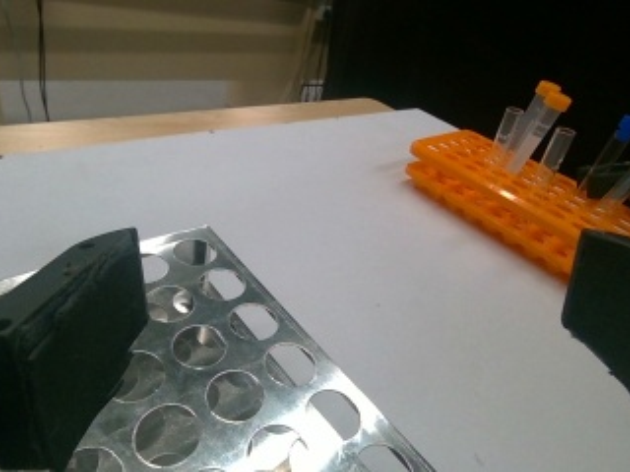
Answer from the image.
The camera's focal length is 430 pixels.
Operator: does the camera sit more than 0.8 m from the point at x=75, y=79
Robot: yes
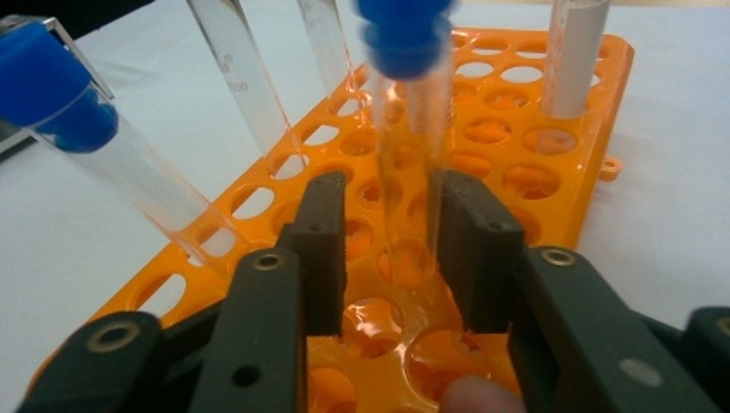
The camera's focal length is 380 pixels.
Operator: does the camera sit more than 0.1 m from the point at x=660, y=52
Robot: yes
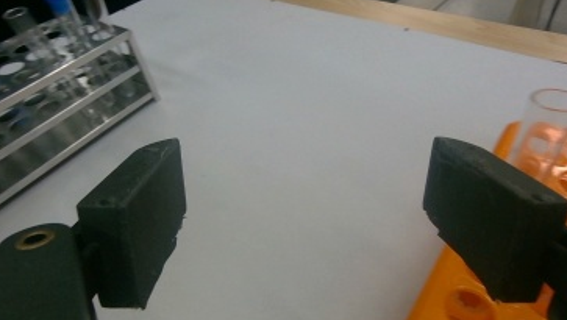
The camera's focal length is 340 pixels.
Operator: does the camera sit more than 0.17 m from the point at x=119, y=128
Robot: yes
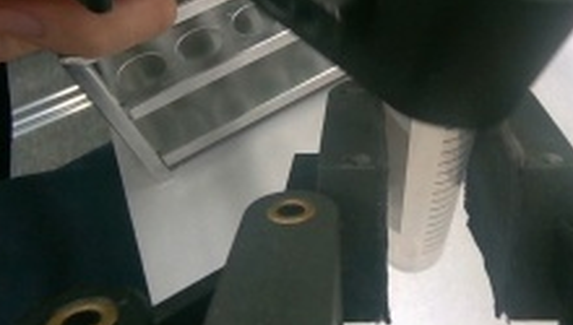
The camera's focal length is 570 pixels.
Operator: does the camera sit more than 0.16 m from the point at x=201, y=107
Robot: yes
